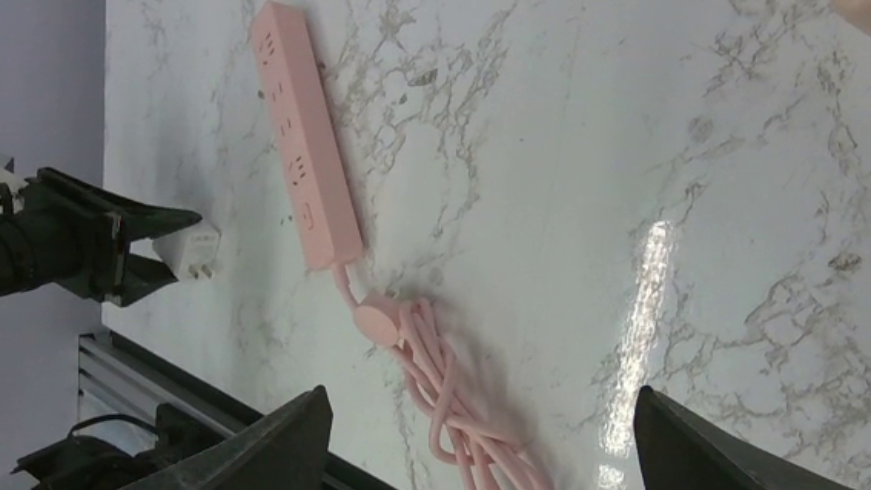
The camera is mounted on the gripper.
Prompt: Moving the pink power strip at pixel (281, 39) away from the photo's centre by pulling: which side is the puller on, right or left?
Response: Left

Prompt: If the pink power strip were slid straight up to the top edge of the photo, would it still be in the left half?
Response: Yes

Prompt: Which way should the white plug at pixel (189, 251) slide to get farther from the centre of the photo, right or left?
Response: Left

